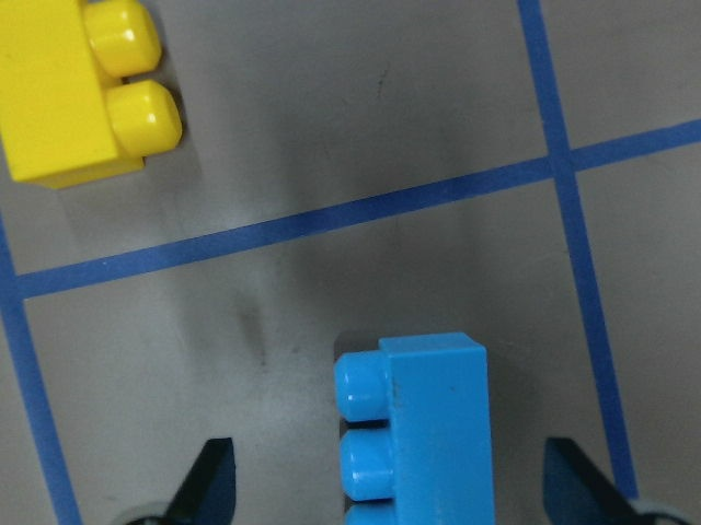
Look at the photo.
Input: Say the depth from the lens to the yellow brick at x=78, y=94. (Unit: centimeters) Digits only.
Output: 17.7
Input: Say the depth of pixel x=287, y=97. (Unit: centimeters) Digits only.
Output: 20.9
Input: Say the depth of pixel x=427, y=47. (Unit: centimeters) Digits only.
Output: 21.2
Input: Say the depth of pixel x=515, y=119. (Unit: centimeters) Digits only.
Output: 21.6
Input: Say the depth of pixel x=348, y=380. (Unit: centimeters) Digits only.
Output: 19.5
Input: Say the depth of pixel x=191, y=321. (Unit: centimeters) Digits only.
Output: 21.2
